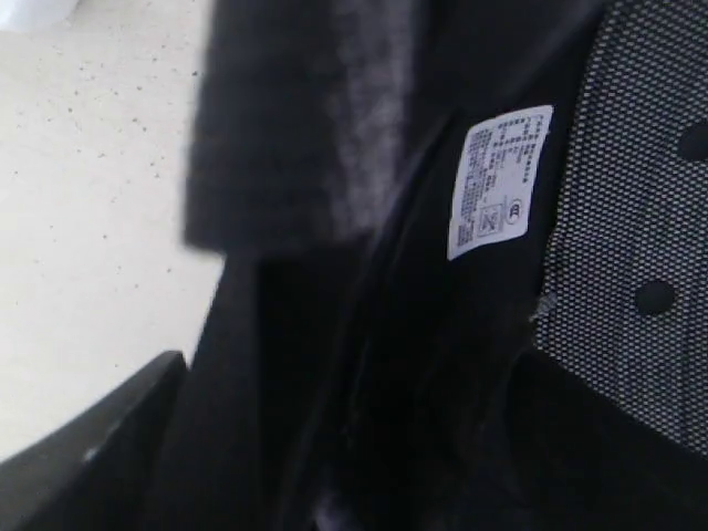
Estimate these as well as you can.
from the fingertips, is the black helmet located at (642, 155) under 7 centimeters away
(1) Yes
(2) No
2
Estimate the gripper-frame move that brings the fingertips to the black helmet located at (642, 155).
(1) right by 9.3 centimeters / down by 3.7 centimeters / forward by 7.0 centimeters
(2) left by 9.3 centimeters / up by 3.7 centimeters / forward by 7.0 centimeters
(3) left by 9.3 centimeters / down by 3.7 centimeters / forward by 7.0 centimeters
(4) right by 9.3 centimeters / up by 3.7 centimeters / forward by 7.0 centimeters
4
